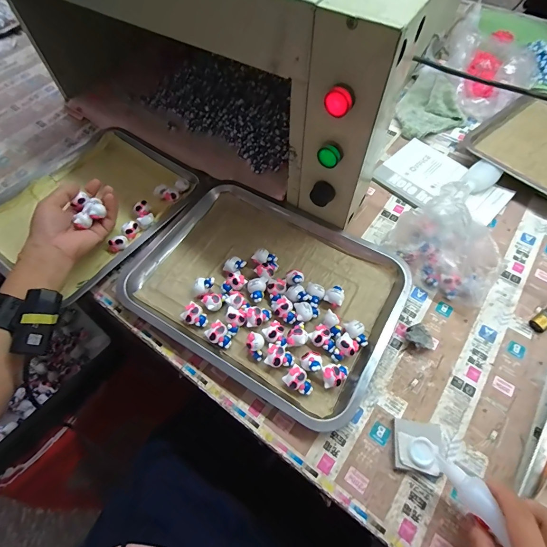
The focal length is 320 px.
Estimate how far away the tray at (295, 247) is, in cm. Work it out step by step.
Endpoints: (127, 265), (365, 392)
Actual size ≈ 37.1 cm
Size in pixels = √((365 - 127)² + (392 - 265)²) = 270 px
Distance = focal length × actual size / size in pixels = 320 × 37.1 / 270 = 44.0 cm
